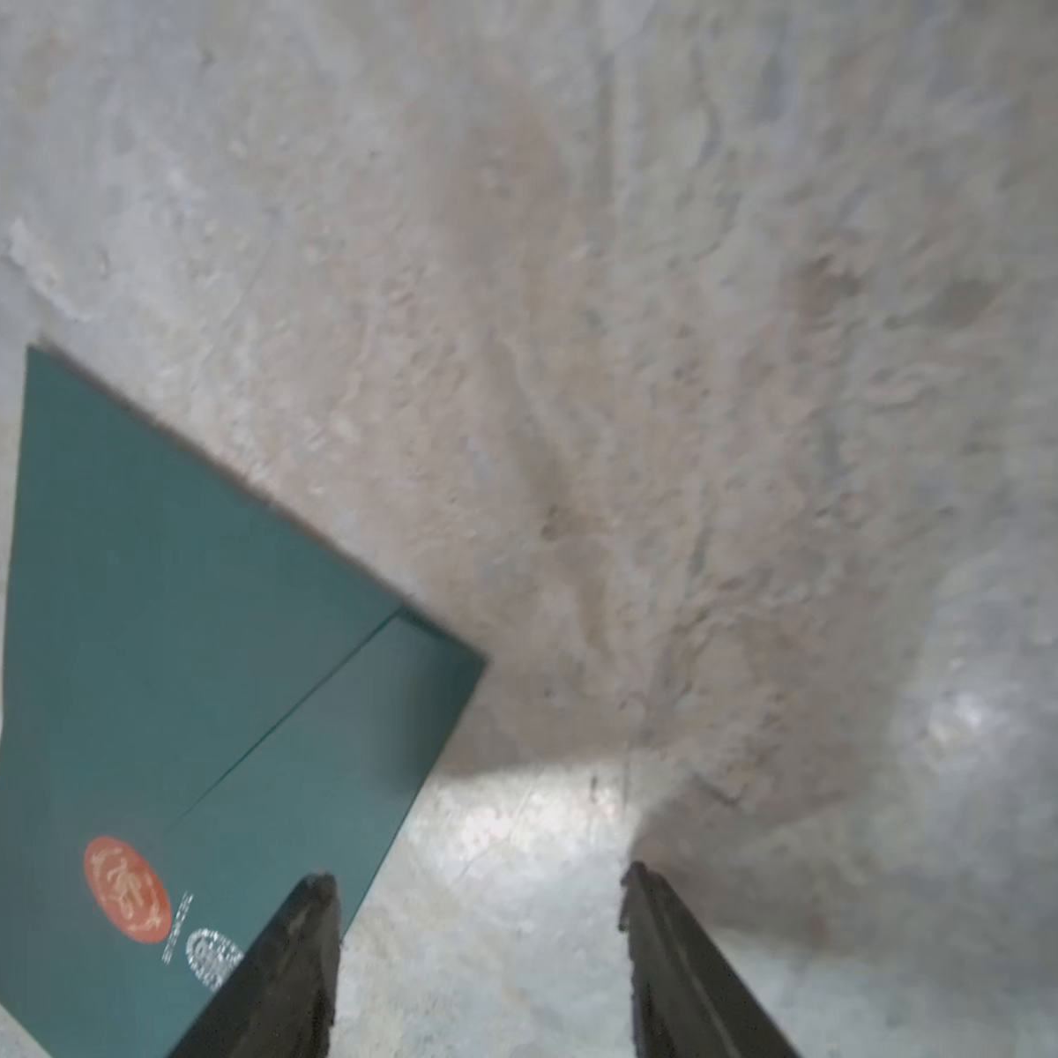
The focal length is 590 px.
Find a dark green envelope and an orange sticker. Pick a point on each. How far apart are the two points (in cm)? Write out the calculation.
Dark green envelope: pixel (234, 699), depth ≈ 12.7 cm
Orange sticker: pixel (128, 890), depth ≈ 16.2 cm
Difference across the image ≈ 7.1 cm
Depth difference = 16.2 - 12.7 = 3.5 cm
Distance = sqrt(difference across the image^2 + depth difference^2) = sqrt(7.1^2 + 3.5^2) = 7.9 cm
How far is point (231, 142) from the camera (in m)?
0.096
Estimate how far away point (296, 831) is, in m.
0.130
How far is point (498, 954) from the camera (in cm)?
11.5
